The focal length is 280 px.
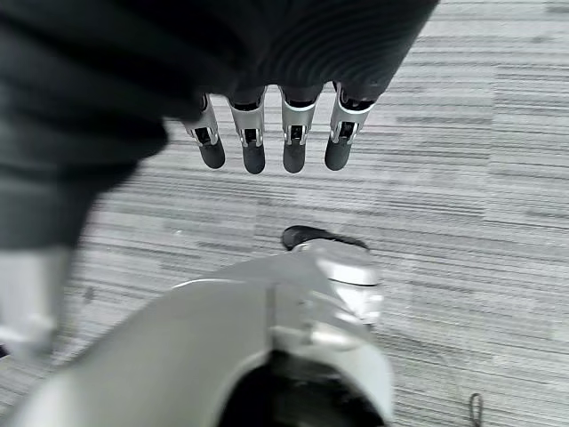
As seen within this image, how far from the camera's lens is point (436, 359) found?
56.6cm

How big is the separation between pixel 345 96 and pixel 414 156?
0.541m

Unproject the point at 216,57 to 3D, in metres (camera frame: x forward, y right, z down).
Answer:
(0.062, -0.012, -0.037)

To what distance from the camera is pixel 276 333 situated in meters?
0.190

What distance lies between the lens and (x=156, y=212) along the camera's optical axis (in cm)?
70.1

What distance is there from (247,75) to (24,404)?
0.147m

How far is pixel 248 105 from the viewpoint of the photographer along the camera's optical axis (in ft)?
0.427

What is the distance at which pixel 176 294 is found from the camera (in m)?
0.173

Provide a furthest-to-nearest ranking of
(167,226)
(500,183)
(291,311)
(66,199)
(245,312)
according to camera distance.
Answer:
(167,226) → (500,183) → (291,311) → (245,312) → (66,199)

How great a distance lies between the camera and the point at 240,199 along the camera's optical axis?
650mm

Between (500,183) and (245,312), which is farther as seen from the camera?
(500,183)

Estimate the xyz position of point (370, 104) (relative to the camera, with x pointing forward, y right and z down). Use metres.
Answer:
(0.119, 0.043, -0.052)

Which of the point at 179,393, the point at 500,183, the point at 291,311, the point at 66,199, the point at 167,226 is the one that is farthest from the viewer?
the point at 167,226

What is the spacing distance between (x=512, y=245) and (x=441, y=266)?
0.130 m

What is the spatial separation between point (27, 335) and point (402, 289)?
0.610 m

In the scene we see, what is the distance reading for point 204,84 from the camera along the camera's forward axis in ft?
0.215

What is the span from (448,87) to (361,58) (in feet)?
2.054

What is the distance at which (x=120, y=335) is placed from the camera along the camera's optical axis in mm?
142

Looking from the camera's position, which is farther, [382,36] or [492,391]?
[492,391]

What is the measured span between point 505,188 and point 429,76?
0.262 metres

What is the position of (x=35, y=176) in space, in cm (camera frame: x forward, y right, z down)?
(6.0, -5.0, -1.1)

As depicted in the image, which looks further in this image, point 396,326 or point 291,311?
point 396,326

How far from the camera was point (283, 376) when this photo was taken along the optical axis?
0.621 ft
